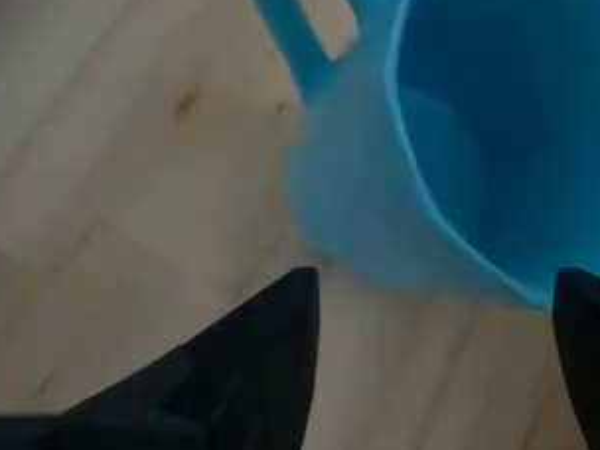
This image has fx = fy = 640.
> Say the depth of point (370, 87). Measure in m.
0.115
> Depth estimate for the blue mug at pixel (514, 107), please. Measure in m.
0.184
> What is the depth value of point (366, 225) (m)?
0.144
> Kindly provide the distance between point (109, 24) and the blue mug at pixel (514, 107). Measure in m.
0.121
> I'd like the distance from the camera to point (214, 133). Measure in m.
0.196
